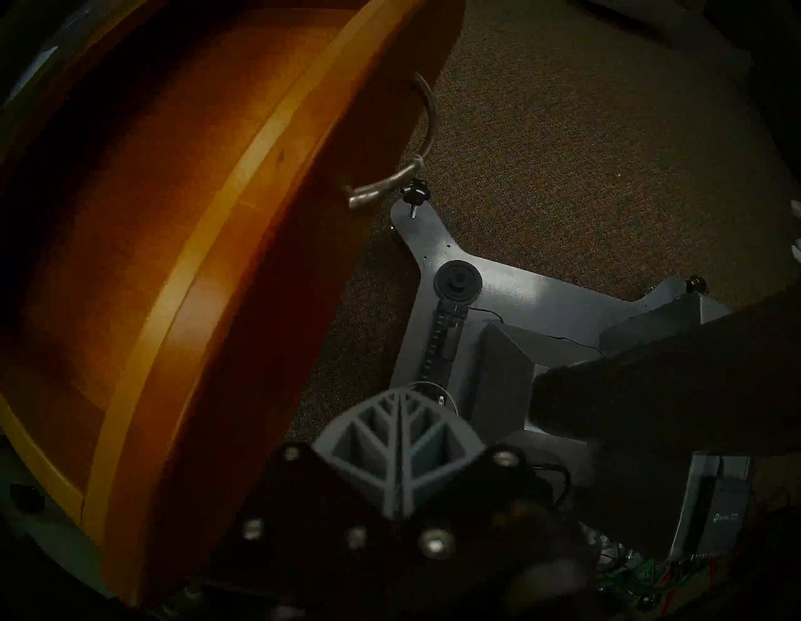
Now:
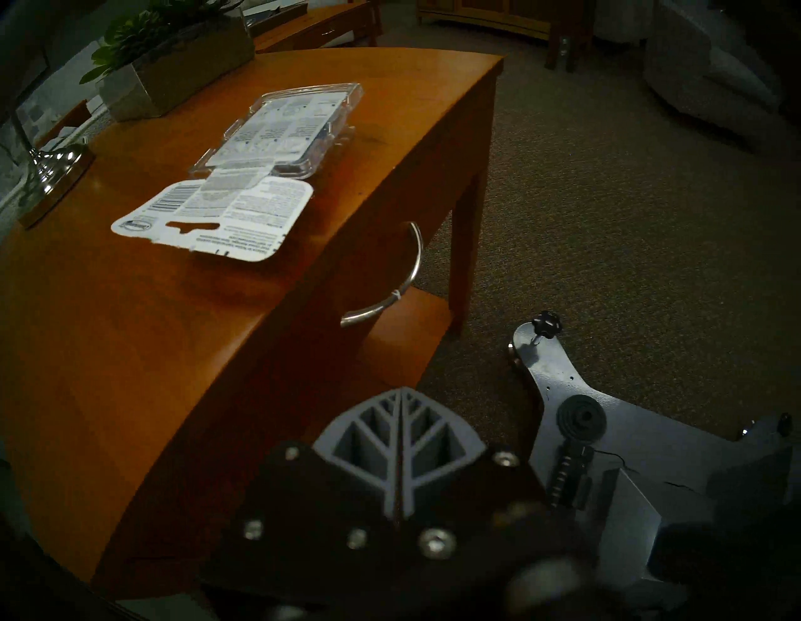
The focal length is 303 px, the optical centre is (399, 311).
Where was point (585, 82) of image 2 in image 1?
out of view
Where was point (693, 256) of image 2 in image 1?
[589, 131]
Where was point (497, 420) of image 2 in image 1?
[385, 297]
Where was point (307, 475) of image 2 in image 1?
on the gripper
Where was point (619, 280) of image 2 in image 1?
[507, 156]
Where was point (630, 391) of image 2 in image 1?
[514, 259]
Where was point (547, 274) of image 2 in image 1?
[434, 154]
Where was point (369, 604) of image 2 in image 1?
on the gripper
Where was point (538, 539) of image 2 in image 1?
on the gripper
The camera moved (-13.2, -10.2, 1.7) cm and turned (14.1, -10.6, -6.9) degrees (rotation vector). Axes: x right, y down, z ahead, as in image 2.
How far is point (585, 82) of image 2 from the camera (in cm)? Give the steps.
Same point in image 1: out of view, so can't triangulate
Estimated depth ~ 152.2 cm
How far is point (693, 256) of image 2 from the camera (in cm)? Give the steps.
Same point in image 1: (589, 131)
Lens distortion: too large to triangulate
Estimated depth ~ 84.2 cm
